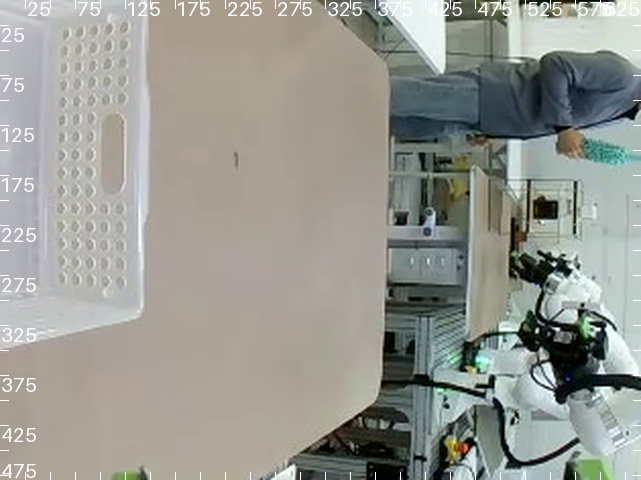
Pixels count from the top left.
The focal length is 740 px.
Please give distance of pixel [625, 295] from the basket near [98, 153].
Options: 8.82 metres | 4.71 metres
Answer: 4.71 metres
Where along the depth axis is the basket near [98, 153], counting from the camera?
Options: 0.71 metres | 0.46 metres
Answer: 0.46 metres
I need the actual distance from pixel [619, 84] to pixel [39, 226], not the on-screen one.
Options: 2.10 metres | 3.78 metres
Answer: 2.10 metres
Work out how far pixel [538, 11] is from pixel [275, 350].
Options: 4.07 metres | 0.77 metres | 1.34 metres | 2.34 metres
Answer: 4.07 metres
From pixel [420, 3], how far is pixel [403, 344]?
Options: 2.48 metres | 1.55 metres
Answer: 1.55 metres
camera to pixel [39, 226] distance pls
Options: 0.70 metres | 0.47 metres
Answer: 0.47 metres
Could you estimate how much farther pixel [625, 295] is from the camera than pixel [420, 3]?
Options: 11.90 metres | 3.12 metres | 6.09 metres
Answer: 3.12 metres
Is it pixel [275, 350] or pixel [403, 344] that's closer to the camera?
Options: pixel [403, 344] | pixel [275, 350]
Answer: pixel [275, 350]
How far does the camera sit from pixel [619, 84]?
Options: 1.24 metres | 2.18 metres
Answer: 2.18 metres
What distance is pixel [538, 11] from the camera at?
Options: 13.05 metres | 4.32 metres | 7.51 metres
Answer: 4.32 metres
